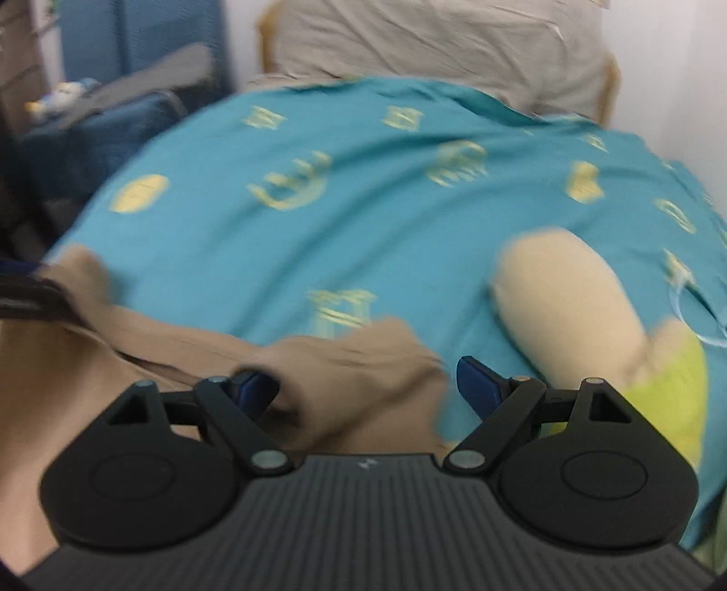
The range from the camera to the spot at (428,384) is 14.8 centimetres.
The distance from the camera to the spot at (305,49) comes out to 52.4 centimetres.
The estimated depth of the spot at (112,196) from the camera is 30.9 centimetres.
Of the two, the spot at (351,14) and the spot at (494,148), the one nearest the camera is the spot at (494,148).
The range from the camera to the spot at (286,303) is 21.2 centimetres.
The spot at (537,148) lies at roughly 37.6 centimetres from the camera.
